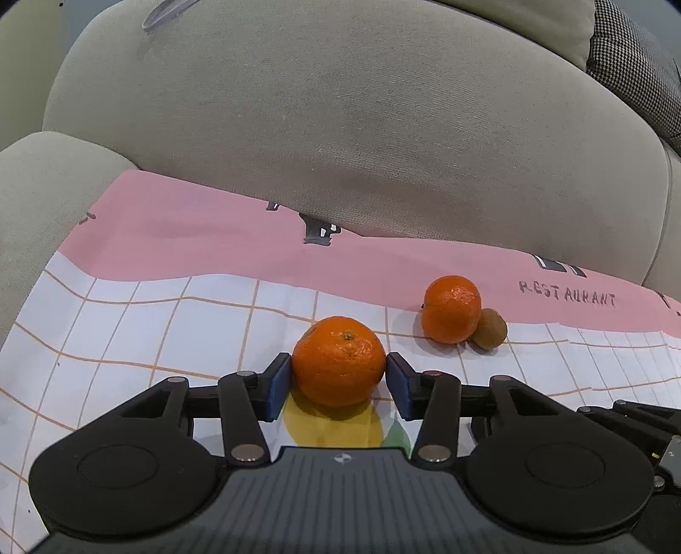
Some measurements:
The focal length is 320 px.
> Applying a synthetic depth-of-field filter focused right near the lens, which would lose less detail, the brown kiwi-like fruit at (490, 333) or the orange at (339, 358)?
the orange
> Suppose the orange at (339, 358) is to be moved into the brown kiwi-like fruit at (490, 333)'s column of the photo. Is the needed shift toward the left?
no
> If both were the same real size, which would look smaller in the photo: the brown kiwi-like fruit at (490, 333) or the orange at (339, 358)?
the brown kiwi-like fruit
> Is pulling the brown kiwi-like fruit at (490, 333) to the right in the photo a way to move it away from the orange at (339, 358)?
yes
